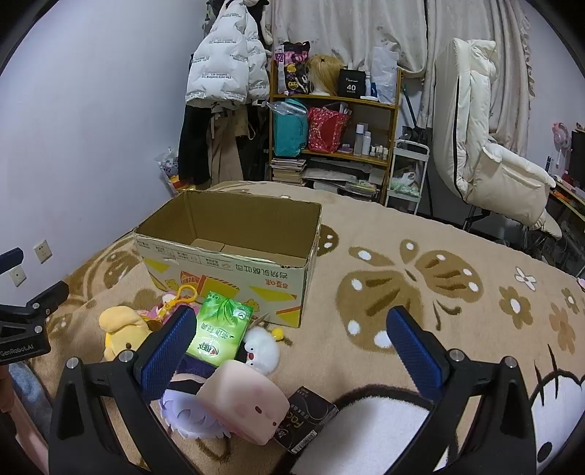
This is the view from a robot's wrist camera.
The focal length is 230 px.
Estimate the distance between the camera and the spot at <402, 106>. A rough figure will do.
1.03 m
How far is the spot at <224, 176> from where the picture was taken? A rough figure will do.
1.27 m
Find the distance between the spot at <367, 160> and the spot at <372, 133>. A rough figure will do.
0.25 m
how far away is the spot at <367, 160> from the camera in this shot
A rough figure will do.
1.12 m
Tell me the distance between the camera and the spot at <340, 297>. A rough figure will do.
0.33 m
If I'm looking through this camera, how far away is the spot at <324, 215>? A rough figure will do.
0.54 m
How much distance separates the camera from the spot at <320, 317>? A rough figure will do.
0.30 m
